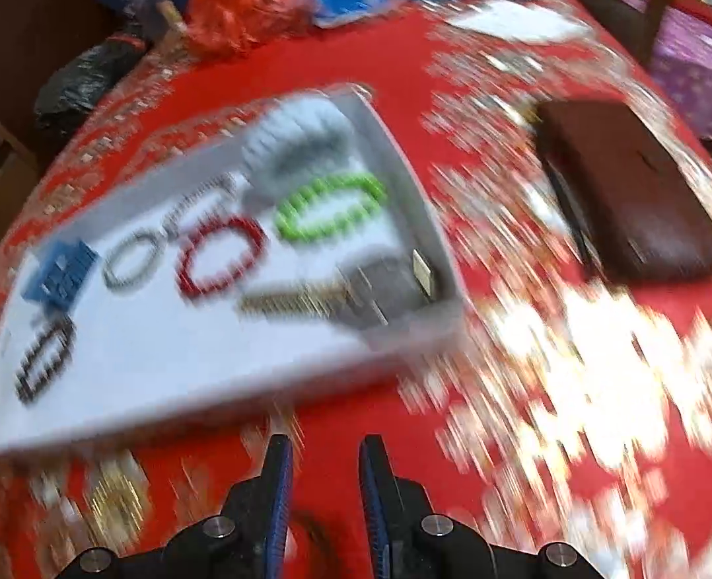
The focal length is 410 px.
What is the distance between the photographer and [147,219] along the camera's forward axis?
31.2 centimetres

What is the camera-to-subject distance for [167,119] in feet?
1.476

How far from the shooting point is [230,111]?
0.398m

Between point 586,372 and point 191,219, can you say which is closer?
point 586,372

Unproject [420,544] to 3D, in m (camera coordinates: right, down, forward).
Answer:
(0.014, 0.049, 0.068)

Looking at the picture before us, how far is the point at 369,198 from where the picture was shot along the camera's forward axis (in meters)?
0.245

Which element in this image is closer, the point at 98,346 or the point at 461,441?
the point at 461,441

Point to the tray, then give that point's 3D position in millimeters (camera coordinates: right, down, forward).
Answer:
(181, 365), at (-99, 42, 214)

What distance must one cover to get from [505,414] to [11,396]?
352mm

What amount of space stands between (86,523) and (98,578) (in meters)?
0.180

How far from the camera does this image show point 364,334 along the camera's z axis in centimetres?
19.9

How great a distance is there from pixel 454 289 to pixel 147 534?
0.630 feet

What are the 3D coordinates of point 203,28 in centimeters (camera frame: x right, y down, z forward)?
(-22.6, -42.7, 52.1)

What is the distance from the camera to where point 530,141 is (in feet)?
0.856

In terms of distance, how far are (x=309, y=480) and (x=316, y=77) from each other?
39.2 cm

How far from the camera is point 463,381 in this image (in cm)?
17.5

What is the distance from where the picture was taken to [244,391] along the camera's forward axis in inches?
6.55

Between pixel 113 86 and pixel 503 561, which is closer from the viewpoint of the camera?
pixel 503 561
